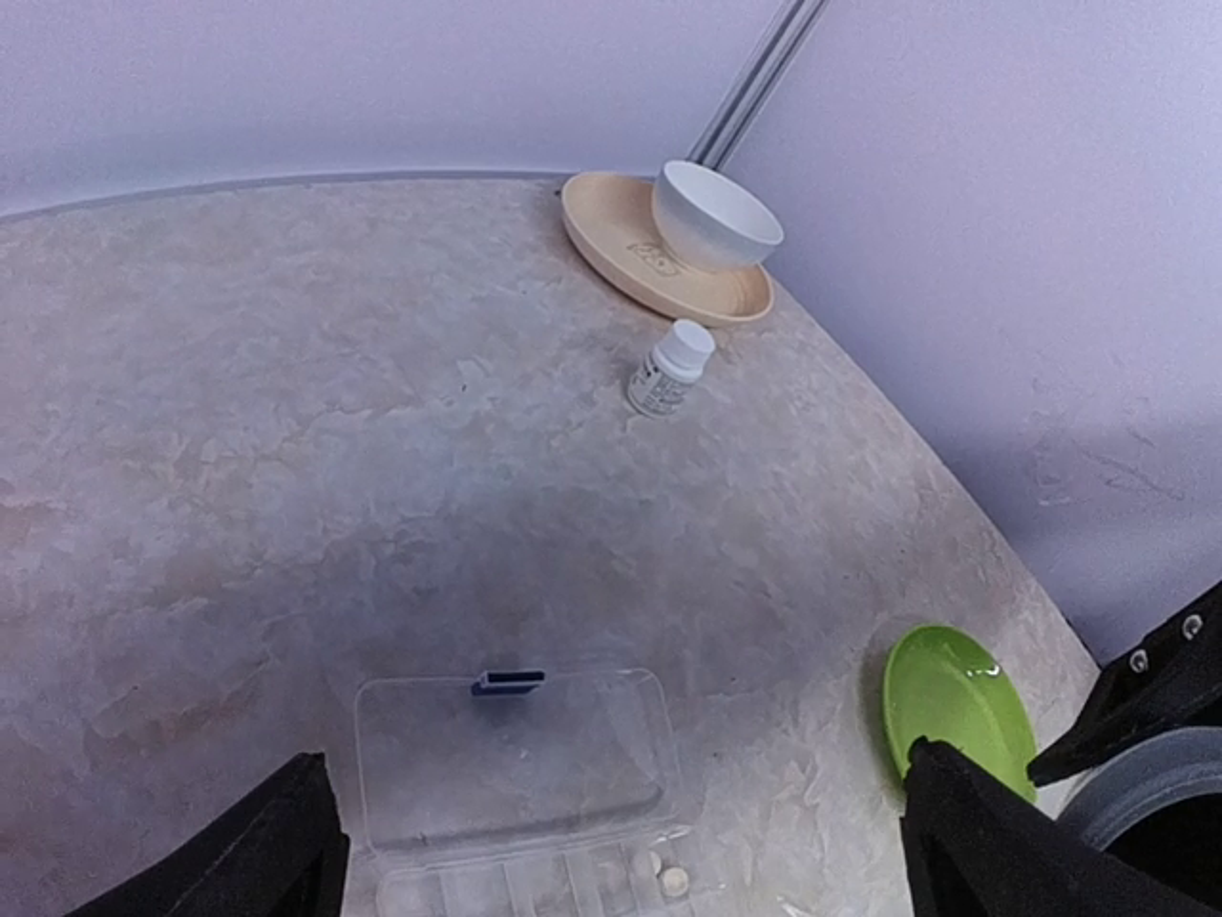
What should the robot do to move the tan dish at 608,220 to where the white bowl at 715,224 is? Give the distances along the camera's left/right, up/down and forward/back. No need to be exact.
Right: 84mm, down: 19mm, back: 47mm
Is the white bowl at 715,224 too wide for the jaws at an opening of 300mm? Write 1 for yes and 0 for no.
0
